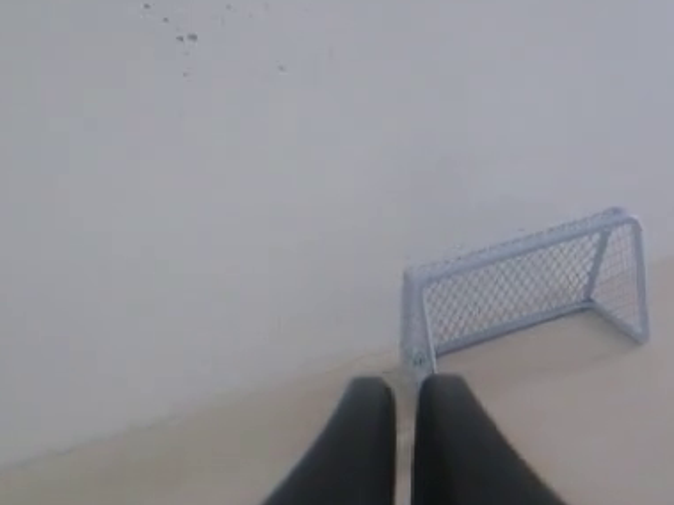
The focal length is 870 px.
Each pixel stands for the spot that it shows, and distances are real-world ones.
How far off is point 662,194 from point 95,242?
522 millimetres

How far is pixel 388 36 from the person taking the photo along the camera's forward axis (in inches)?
27.05

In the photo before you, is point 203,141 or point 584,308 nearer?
point 203,141

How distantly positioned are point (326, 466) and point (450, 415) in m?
0.019

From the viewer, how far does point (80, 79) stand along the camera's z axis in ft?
2.125

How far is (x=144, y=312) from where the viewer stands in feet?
2.445

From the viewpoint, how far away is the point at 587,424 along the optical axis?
66.4 centimetres

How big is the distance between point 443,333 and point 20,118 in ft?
1.302

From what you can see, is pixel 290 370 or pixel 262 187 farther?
pixel 290 370

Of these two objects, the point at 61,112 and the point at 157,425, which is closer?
the point at 61,112

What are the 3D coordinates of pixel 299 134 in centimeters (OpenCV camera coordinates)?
(-3.0, -9.5, 70.7)

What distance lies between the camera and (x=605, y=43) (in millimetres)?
737

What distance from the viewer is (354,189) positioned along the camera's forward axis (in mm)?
742

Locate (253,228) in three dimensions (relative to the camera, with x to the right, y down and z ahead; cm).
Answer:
(-6.9, -2.0, 73.5)

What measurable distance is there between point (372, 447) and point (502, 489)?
0.051ft

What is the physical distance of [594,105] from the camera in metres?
0.764

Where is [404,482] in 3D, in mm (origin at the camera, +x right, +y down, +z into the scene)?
(9, 29, 110)

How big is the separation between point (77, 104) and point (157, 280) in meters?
0.158

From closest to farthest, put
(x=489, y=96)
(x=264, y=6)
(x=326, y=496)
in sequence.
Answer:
(x=326, y=496) < (x=264, y=6) < (x=489, y=96)

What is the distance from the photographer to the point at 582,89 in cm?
75.3

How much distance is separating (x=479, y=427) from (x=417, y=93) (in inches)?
25.06

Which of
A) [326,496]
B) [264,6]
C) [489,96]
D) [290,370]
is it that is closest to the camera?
[326,496]

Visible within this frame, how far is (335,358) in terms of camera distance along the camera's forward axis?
81.9cm
